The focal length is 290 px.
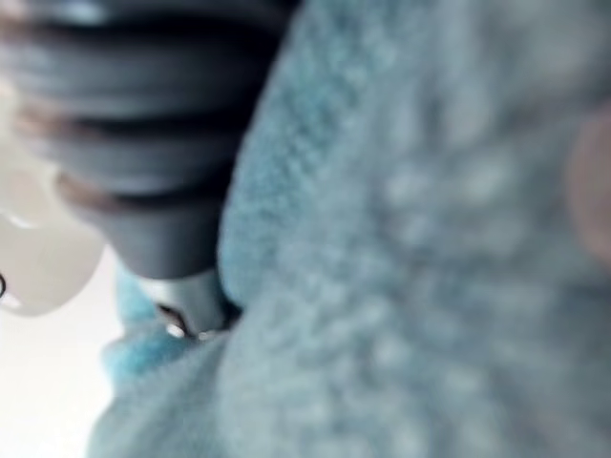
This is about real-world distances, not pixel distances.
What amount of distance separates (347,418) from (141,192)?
66 millimetres

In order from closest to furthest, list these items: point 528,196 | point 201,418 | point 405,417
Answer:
1. point 528,196
2. point 405,417
3. point 201,418

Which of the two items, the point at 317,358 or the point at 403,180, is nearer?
the point at 403,180

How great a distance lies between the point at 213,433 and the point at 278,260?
55 millimetres

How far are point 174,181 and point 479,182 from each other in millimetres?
57

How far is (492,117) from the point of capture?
0.035m

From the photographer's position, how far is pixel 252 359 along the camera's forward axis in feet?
0.257

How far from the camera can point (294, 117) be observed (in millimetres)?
53

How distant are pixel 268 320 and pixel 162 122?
0.165 feet

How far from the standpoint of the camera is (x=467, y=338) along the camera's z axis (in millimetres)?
51

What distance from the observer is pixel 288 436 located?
6.7 cm

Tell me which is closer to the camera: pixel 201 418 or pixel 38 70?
pixel 38 70

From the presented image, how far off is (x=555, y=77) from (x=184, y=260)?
8.7 centimetres

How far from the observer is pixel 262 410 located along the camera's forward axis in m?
0.074

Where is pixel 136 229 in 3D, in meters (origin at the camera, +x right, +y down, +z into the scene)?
(-0.040, -0.003, 0.071)

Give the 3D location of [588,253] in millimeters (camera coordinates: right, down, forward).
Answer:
(45, 2, 44)

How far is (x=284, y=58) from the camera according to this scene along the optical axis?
0.171ft

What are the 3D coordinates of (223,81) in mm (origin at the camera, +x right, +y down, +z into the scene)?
(-13, -28, 51)

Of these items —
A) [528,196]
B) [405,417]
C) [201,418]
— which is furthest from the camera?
[201,418]

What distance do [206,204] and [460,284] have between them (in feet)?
0.187

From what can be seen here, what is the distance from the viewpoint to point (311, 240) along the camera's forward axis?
0.067m

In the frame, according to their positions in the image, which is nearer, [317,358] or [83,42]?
[83,42]

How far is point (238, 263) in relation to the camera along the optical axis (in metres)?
0.066
